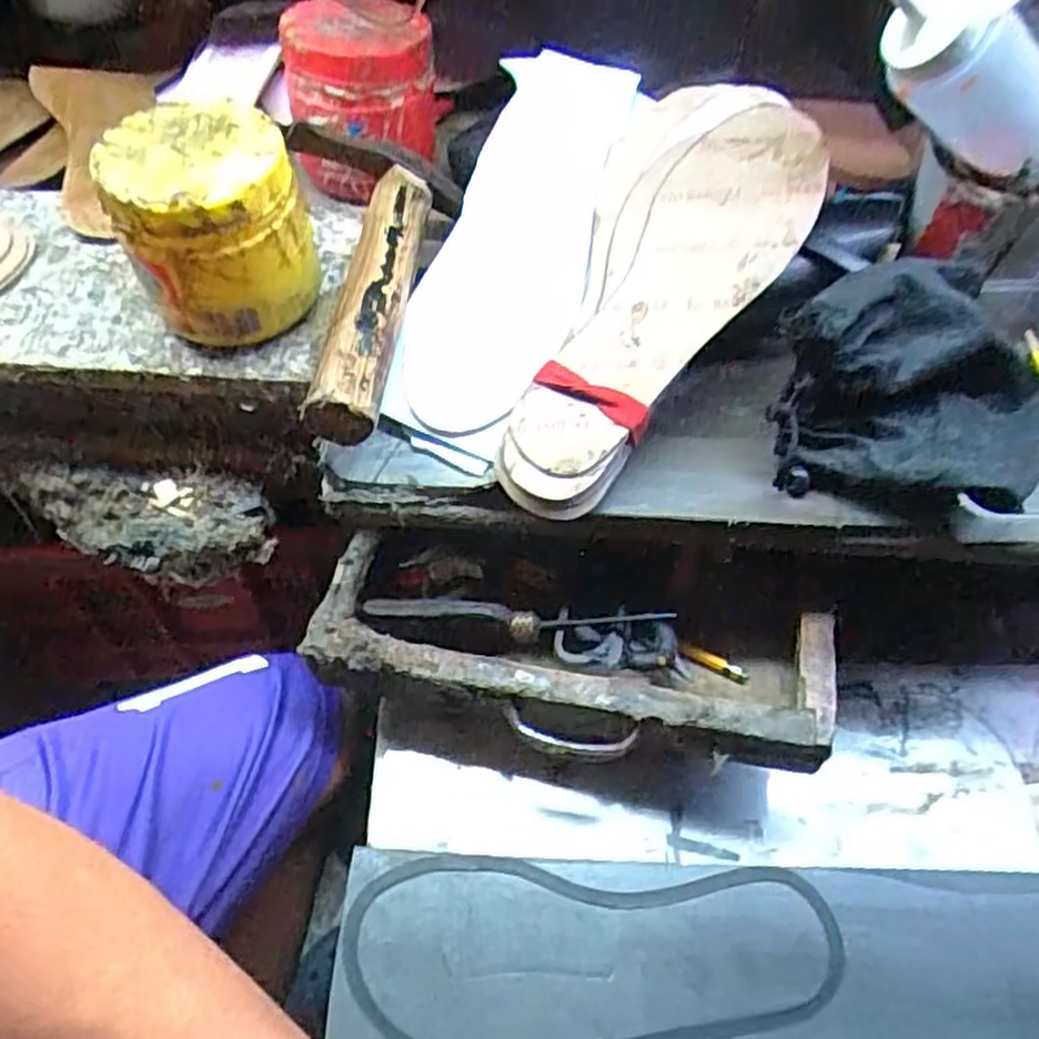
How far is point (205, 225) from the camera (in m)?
0.389
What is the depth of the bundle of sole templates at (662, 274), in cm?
42.9
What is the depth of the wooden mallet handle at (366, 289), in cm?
44.6
